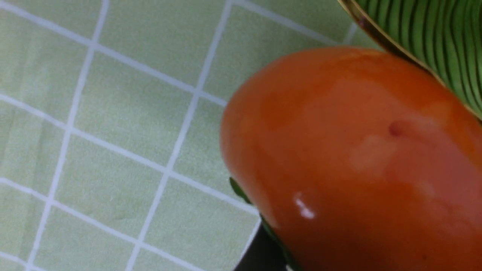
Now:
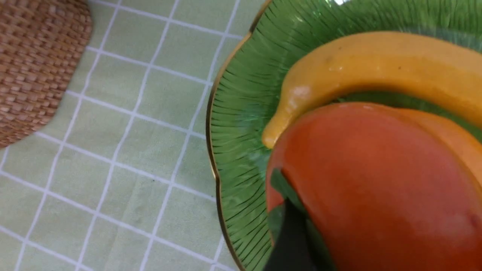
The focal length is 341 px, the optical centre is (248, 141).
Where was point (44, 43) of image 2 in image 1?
out of view
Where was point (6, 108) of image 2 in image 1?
out of view
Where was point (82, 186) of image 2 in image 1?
out of view
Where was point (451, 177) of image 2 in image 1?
moved
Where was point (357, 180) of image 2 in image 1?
moved
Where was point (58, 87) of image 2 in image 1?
out of view
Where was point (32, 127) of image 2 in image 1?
out of view
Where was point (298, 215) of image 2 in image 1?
on the gripper
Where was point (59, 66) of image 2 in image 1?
out of view
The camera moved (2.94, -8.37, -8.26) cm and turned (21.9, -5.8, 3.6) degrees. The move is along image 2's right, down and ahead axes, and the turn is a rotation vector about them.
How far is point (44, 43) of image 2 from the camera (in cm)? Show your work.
In image 1: out of view, so can't triangulate
Estimated depth: about 24.3 cm
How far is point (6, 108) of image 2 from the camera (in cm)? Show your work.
In image 1: out of view, so can't triangulate
Estimated depth: about 23.4 cm
